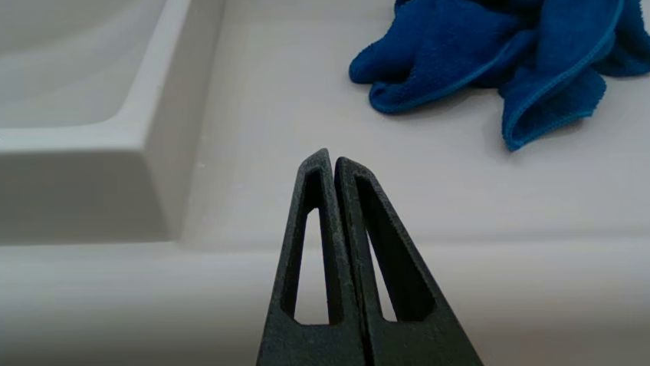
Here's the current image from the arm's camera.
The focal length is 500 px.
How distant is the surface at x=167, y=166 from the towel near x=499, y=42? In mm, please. 227
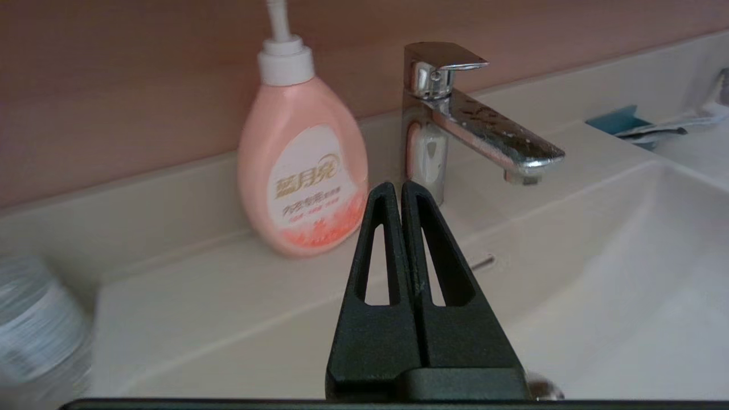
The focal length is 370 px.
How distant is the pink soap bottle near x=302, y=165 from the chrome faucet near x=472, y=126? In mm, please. 133
